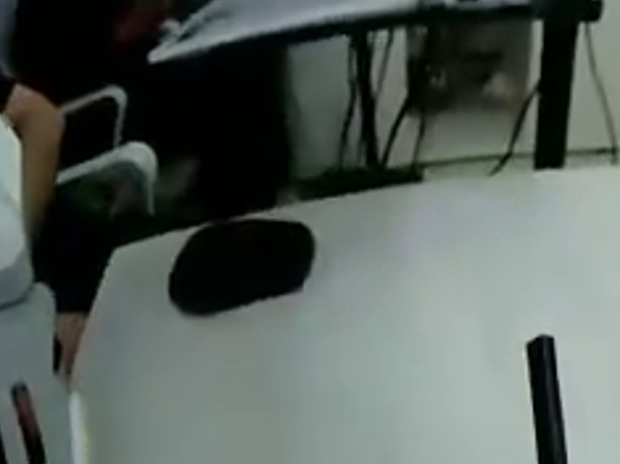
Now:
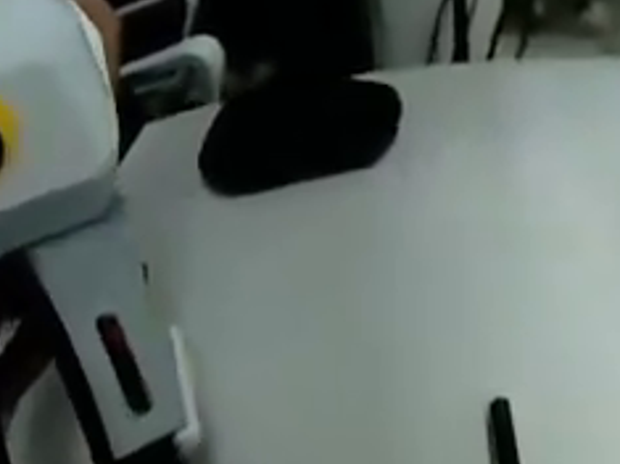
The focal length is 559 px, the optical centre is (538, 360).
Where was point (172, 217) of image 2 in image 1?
[150, 335]
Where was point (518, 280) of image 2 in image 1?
[404, 373]
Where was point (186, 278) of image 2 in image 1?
[169, 383]
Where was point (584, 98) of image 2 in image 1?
[454, 218]
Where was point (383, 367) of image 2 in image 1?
[318, 440]
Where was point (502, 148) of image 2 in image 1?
[391, 270]
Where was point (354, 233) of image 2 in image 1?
[289, 345]
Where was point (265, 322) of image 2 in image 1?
[233, 414]
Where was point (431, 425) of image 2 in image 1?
out of view
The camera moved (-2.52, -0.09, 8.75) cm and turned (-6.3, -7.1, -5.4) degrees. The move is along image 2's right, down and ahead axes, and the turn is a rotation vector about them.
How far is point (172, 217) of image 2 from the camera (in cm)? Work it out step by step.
In image 1: (150, 335)
Lens distortion: too large to triangulate
Estimated depth ≈ 21.3 cm
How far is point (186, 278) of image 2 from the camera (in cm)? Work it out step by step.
In image 1: (169, 383)
Lens distortion: too large to triangulate
Estimated depth ≈ 19.2 cm
